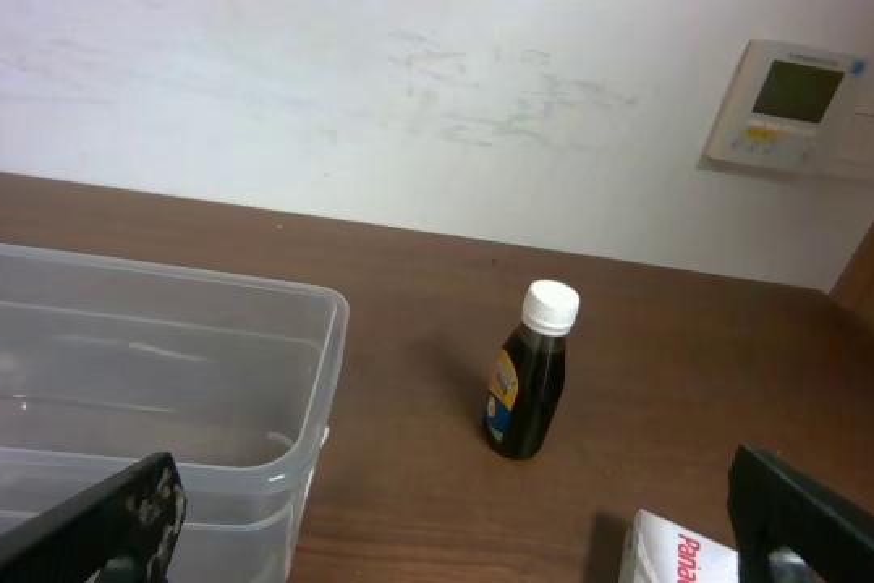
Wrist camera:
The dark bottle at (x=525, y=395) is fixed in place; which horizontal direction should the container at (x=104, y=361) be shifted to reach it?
Right
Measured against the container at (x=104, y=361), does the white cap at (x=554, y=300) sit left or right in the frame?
Right
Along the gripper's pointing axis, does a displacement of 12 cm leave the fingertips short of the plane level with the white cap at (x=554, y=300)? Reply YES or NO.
YES
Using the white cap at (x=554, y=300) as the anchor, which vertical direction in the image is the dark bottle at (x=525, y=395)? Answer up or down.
Down
